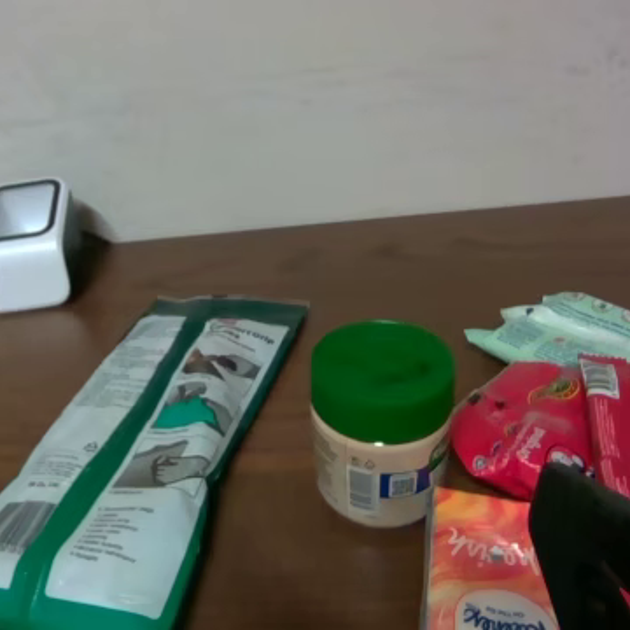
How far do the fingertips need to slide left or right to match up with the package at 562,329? 8.1 in to the right
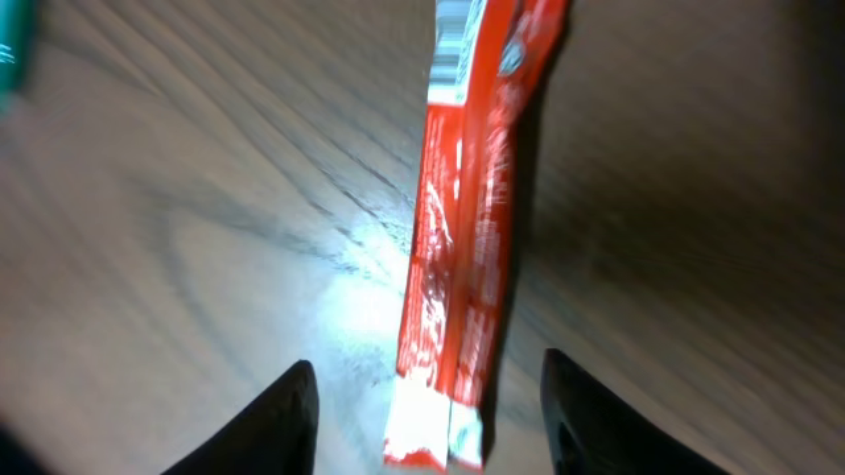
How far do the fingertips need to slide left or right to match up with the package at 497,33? 0.7 in to the right
